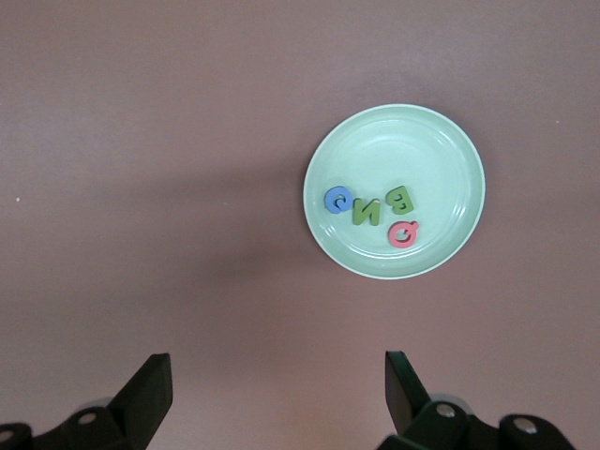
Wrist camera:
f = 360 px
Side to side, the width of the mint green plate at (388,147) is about 197 mm.
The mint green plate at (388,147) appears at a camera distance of 406 mm.
